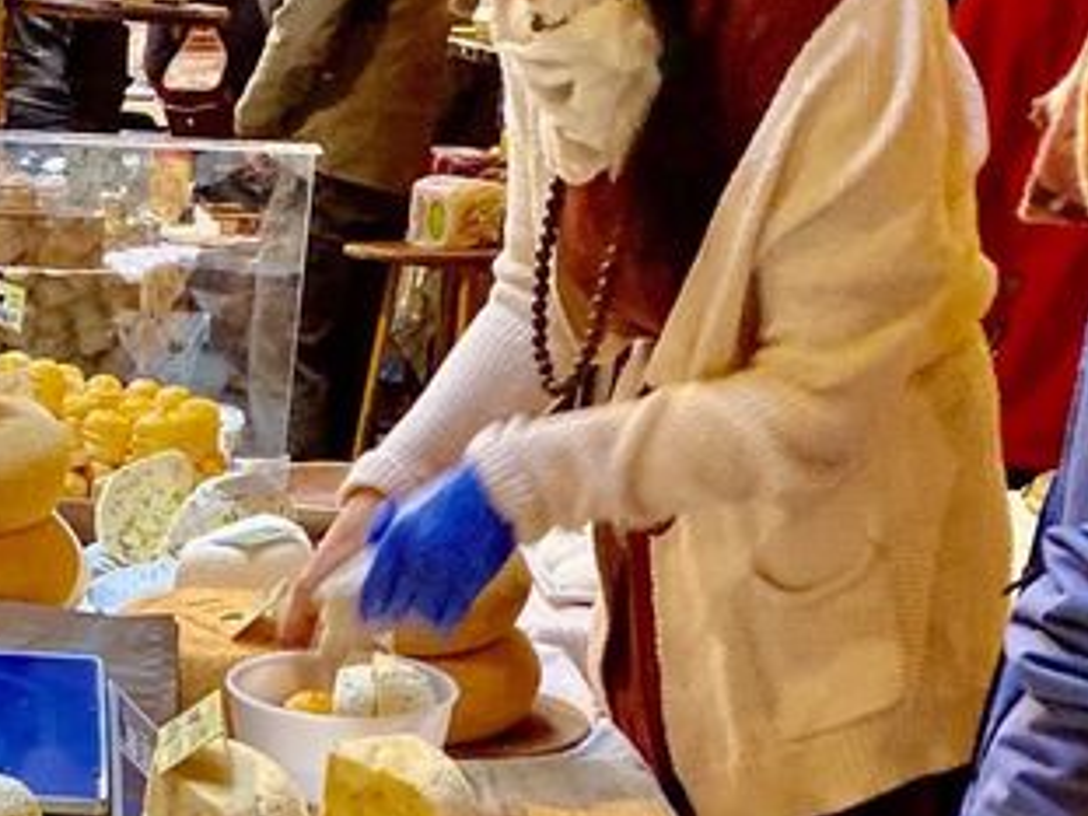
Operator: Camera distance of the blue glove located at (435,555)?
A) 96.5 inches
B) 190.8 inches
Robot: A)
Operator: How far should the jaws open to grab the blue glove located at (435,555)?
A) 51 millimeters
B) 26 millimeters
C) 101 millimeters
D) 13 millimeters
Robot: C)
